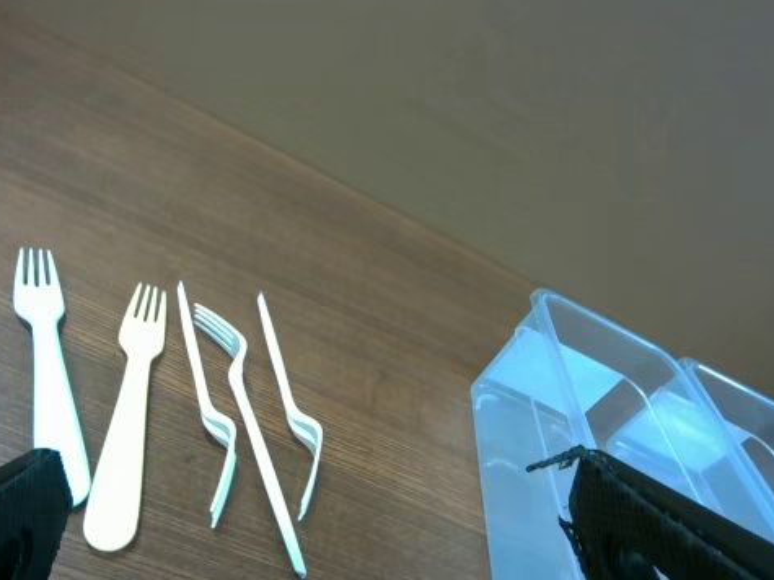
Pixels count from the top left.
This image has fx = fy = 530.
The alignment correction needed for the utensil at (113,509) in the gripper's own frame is 0.092 m left and 0.119 m down.
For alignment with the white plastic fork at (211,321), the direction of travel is left.
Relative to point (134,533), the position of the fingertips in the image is higher.
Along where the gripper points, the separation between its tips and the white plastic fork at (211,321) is 0.233 m.
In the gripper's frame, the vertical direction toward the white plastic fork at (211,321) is down.
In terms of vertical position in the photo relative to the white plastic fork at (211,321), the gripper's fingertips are further down.
